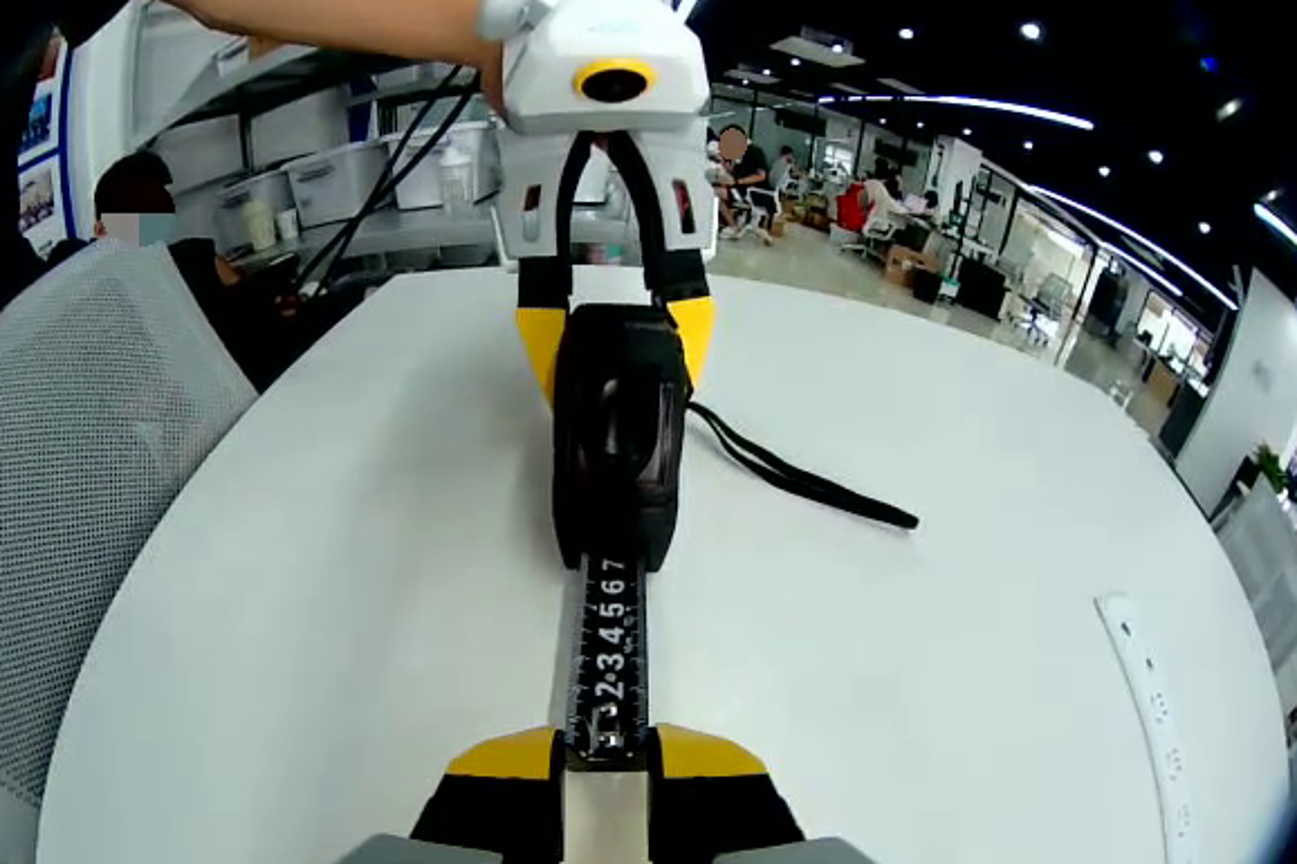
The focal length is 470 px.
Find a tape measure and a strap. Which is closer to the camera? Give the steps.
Tape measure: pixel (606, 723), depth ≈ 11.9 cm
Strap: pixel (755, 456), depth ≈ 23.7 cm
Depths: 11.9 < 23.7
Answer: tape measure
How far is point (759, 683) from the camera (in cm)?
15.2
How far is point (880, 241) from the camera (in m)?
3.74
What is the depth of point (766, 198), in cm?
346.3
